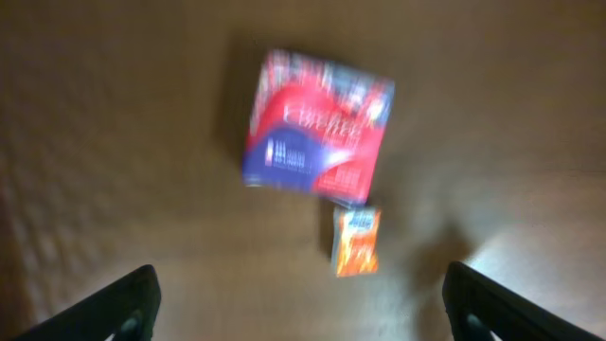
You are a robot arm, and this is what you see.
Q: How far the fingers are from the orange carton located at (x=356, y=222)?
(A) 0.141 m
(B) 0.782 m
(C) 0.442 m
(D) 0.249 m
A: (D)
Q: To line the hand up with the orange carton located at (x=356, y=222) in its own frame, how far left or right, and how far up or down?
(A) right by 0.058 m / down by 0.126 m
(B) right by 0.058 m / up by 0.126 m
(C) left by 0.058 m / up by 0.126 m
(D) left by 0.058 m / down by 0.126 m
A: (A)
